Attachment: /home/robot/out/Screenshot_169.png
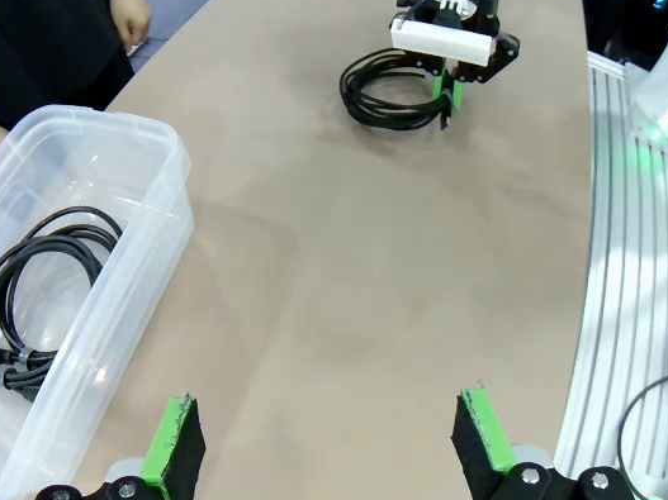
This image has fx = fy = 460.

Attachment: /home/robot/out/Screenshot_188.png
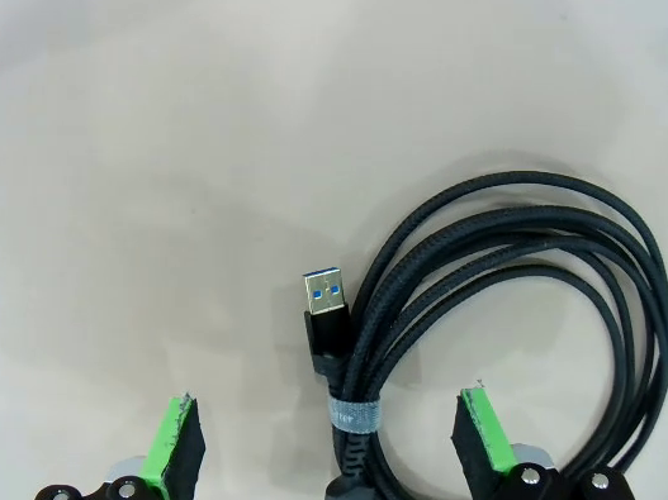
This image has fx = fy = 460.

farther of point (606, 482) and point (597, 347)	point (597, 347)
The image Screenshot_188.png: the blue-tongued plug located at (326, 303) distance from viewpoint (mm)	144
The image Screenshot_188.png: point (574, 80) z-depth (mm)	147
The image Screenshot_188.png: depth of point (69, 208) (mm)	144
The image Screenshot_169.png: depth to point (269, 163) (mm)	478
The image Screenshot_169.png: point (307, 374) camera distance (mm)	369
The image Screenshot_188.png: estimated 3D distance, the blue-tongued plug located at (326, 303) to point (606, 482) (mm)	96
